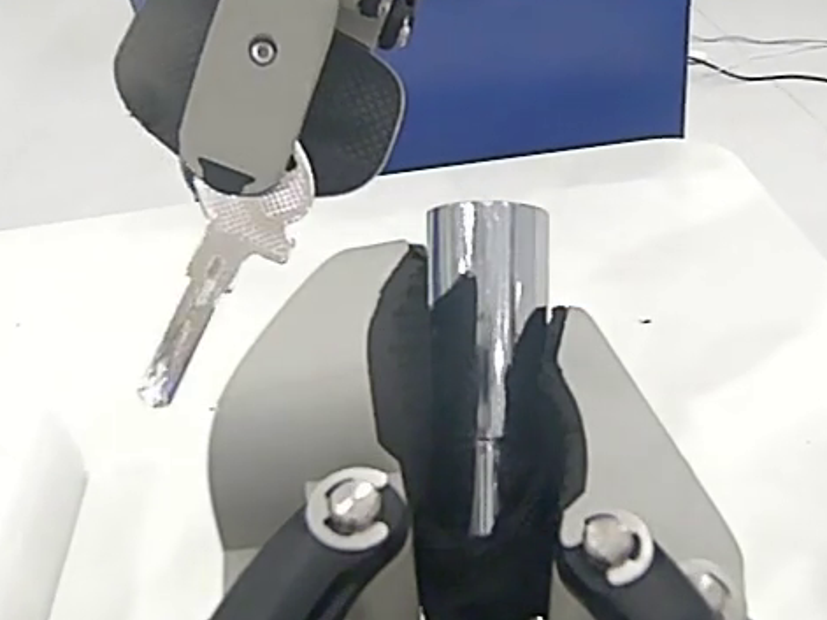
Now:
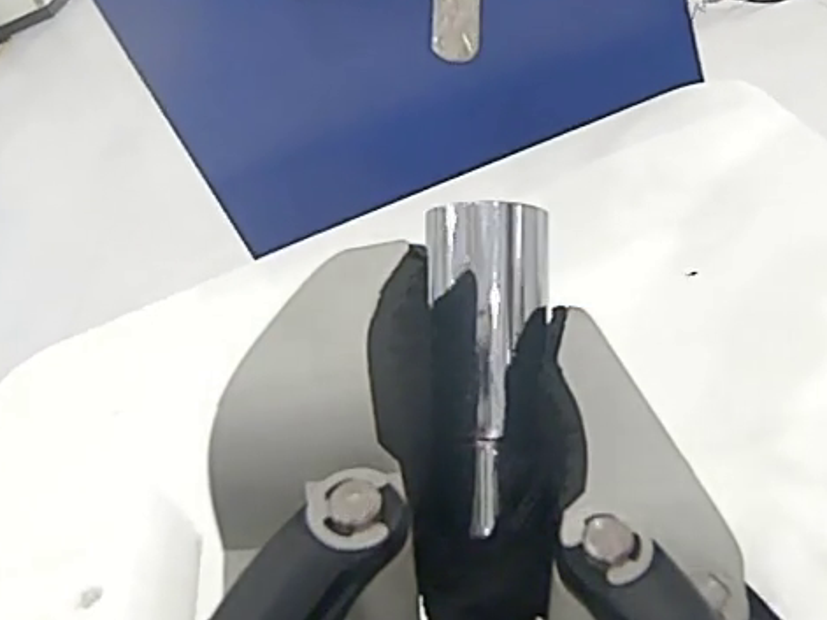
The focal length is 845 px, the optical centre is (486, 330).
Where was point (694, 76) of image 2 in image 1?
[676, 131]
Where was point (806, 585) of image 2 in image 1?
out of view
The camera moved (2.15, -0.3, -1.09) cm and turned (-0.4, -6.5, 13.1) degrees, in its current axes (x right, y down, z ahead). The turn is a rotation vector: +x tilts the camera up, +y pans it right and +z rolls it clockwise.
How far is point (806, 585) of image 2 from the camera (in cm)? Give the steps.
Same point in image 1: out of view, so can't triangulate
Estimated depth ≈ 28.7 cm
